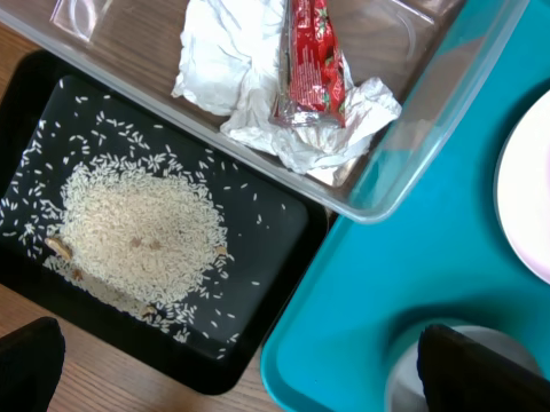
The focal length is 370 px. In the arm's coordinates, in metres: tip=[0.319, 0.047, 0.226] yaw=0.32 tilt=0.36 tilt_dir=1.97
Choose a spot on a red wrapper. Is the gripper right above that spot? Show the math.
Red wrapper: pixel (312, 95)
Spot straight below the gripper: (251, 221)
Offset right in the picture ≈ 0.043 m
Offset up in the picture ≈ 0.097 m
Picture right, in the arm's axes = (cos(yaw), sin(yaw)) = (cos(0.32), sin(0.32)) = (0.949, 0.315)
Picture up, in the arm's axes = (-sin(yaw), cos(yaw)) = (-0.315, 0.949)
Move = offset right * picture right + offset up * picture up = 0.043 * (0.949, 0.315) + 0.097 * (-0.315, 0.949) = (0.010, 0.106) m
Goal = tip + move = (0.319, 0.047) + (0.010, 0.106) = (0.329, 0.153) m
Length of the move = sqrt(0.010^2 + 0.106^2) = 0.106 m
Lined up (within 0.02 m)? 0.106 >= 0.02, so no
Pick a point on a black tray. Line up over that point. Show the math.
Black tray: pixel (210, 373)
Spot straight below the gripper: (251, 221)
Offset right in the picture ≈ -0.035 m
Offset up in the picture ≈ -0.136 m
Picture right, in the arm's axes = (cos(yaw), sin(yaw)) = (cos(0.32), sin(0.32)) = (0.949, 0.315)
Picture up, in the arm's axes = (-sin(yaw), cos(yaw)) = (-0.315, 0.949)
Move = offset right * picture right + offset up * picture up = -0.035 * (0.949, 0.315) + (-0.136) * (-0.315, 0.949) = (0.010, -0.140) m
Goal = tip + move = (0.319, 0.047) + (0.010, -0.140) = (0.329, -0.093) m
Length of the move = sqrt(0.010^2 + (-0.140)^2) = 0.140 m
Lined up to begin with (within 0.02 m)? 0.140 >= 0.02, so no
